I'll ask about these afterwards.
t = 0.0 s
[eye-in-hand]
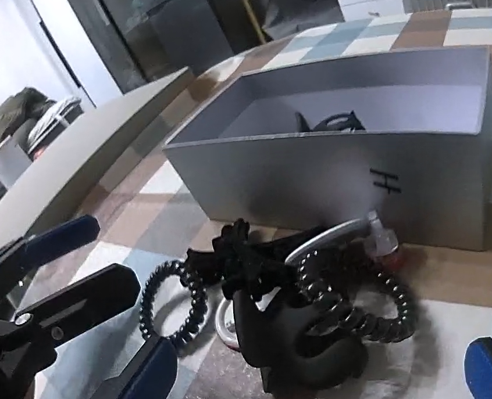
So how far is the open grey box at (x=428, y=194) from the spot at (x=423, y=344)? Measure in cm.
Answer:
6.3 cm
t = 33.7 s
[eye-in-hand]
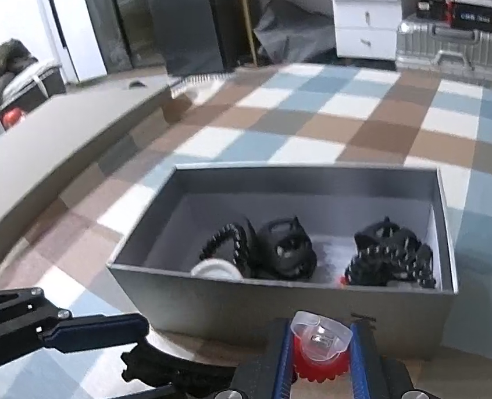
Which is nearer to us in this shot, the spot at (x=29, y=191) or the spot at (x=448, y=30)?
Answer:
the spot at (x=29, y=191)
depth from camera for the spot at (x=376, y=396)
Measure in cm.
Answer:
7.2 cm
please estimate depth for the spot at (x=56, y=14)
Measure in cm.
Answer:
262.0 cm
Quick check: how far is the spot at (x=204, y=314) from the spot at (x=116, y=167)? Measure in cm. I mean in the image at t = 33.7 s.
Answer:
30.1 cm
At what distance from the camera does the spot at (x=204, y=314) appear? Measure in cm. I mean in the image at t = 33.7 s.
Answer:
19.6 cm
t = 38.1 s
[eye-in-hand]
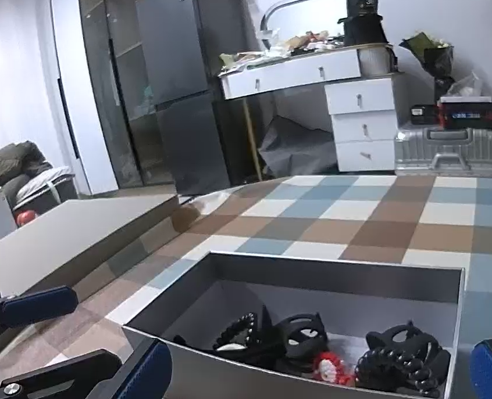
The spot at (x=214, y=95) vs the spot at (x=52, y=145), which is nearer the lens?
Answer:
the spot at (x=214, y=95)
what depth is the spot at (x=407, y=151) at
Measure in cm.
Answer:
137.5 cm
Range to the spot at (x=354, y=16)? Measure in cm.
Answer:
154.7 cm
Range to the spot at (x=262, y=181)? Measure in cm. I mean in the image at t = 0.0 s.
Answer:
19.2 cm
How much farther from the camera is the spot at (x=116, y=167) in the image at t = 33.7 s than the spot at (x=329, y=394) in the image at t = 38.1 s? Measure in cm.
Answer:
31.4 cm
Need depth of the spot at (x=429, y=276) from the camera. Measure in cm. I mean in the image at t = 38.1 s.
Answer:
19.0 cm
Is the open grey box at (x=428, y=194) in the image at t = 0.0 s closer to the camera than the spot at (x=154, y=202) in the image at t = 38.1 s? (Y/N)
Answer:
Y
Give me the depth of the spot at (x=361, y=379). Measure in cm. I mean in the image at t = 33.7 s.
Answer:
8.2 cm
